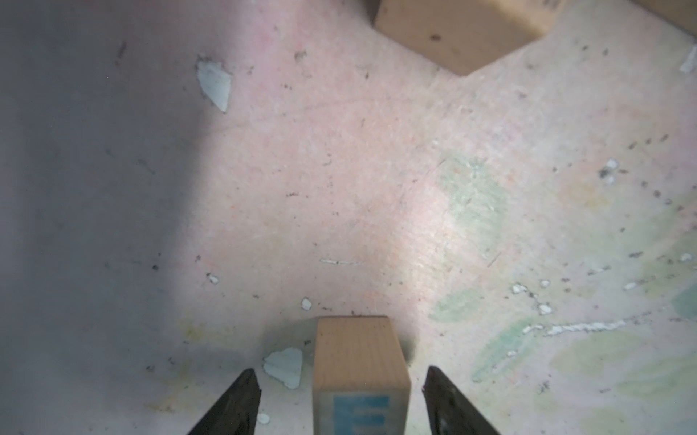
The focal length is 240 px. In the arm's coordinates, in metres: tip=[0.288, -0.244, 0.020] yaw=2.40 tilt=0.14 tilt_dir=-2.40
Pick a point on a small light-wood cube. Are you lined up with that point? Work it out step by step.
Small light-wood cube: at (361, 384)
Going straight down, the gripper lands at: (340, 361)
Error right in the image: about 0.005 m
Error up in the image: about 0.020 m (measured in the arm's xy plane; from this camera angle, the point appears below the landing spot)
Image right, in the arm's axes = (cos(yaw), sin(yaw)) = (cos(2.40), sin(2.40)) = (-0.737, 0.675)
Image up, in the arm's axes = (-sin(yaw), cos(yaw)) = (-0.675, -0.737)
Move = error right * image right + error up * image up = 0.005 * (-0.737, 0.675) + 0.020 * (-0.675, -0.737) = (-0.017, -0.011) m
New position = tip + move = (0.288, -0.244) + (-0.017, -0.011) = (0.271, -0.255) m
Length of the move = sqrt((-0.017)^2 + (-0.011)^2) = 0.02025 m
Lined up (within 0.02 m)? 0.02025 >= 0.02, so no
